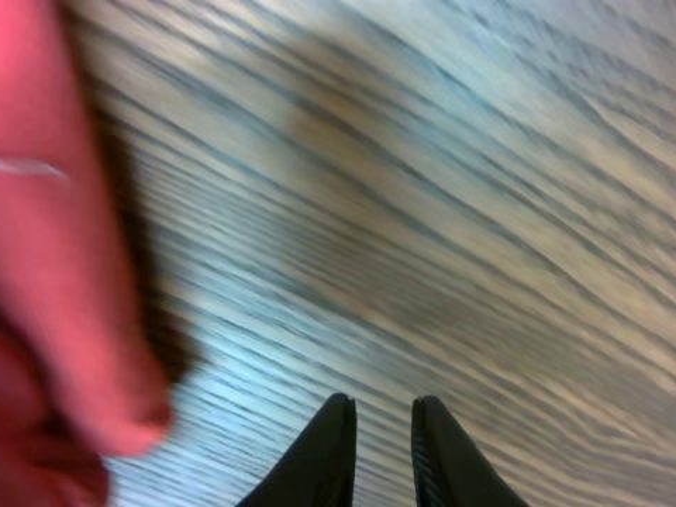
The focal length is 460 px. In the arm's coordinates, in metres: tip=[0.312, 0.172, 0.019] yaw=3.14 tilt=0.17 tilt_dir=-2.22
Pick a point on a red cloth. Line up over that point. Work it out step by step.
Red cloth: at (27, 237)
Where the gripper would land: (370, 352)
Error right in the picture ~ -0.074 m
Error up in the picture ~ 0.036 m
Picture right, in the arm's axes = (cos(yaw), sin(yaw)) = (cos(3.14), sin(3.14)) = (-1.000, 0.002)
Picture up, in the arm's axes = (-sin(yaw), cos(yaw)) = (-0.002, -1.000)
Move = error right * picture right + error up * picture up = -0.074 * (-1.000, 0.002) + 0.036 * (-0.002, -1.000) = (0.074, -0.036) m
New position = tip + move = (0.312, 0.172) + (0.074, -0.036) = (0.386, 0.136) m
Distance to move = sqrt(0.074**2 + (-0.036)**2) = 0.082 m
Lined up to begin with (within 0.02 m)? 0.082 >= 0.02, so no
